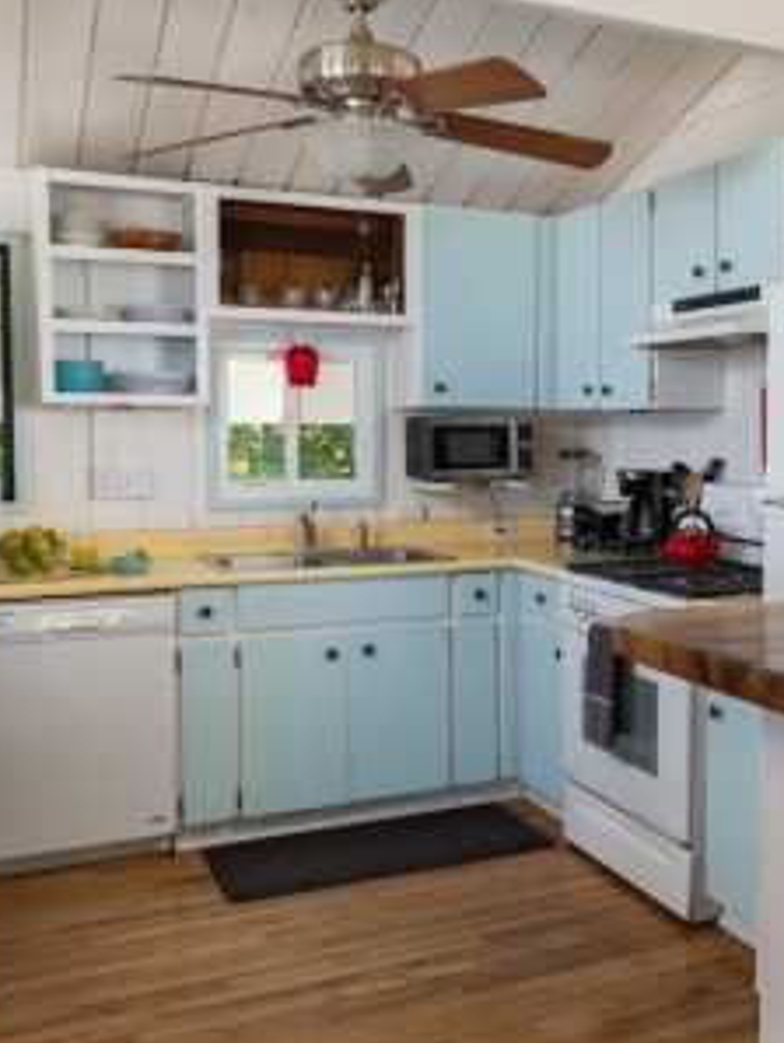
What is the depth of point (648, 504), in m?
4.184
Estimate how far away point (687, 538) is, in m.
3.841
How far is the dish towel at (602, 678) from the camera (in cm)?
344.1
